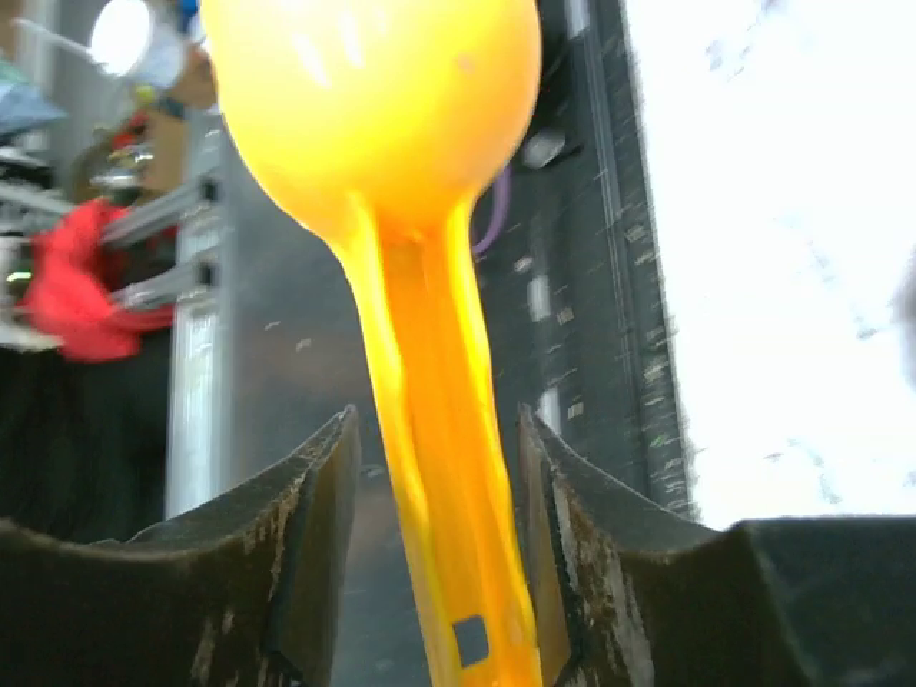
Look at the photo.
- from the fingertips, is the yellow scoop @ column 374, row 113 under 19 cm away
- yes
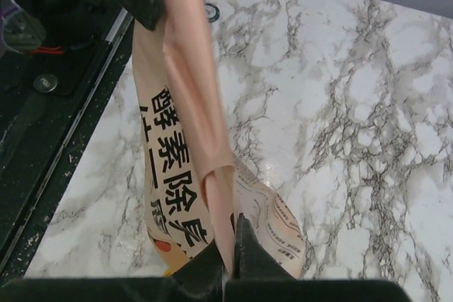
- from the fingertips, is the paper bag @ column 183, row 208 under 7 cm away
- yes
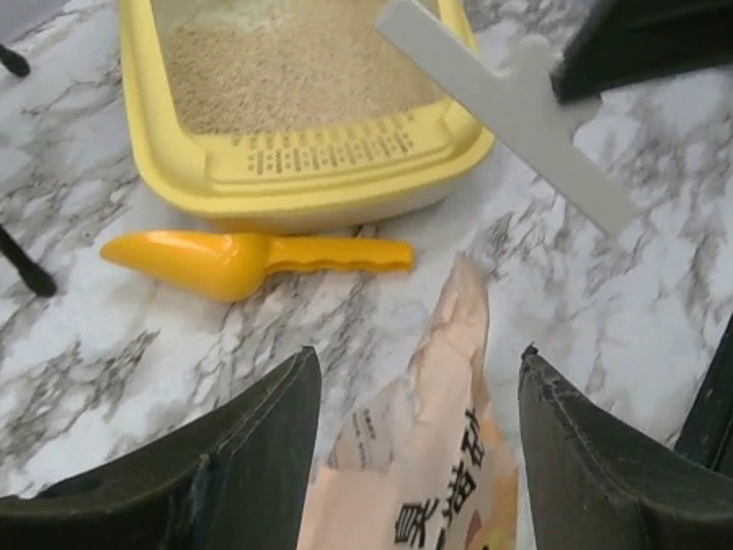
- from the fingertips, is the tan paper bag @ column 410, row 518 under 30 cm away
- yes
